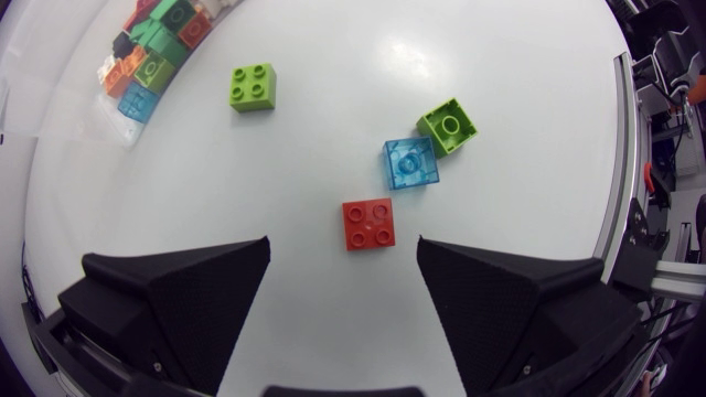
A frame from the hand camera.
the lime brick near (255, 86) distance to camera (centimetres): 16.5
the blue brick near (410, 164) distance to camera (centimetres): 16.1
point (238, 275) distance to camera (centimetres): 7.9
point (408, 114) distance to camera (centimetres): 18.2
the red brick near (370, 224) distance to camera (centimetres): 15.7
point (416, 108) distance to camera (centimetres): 18.2
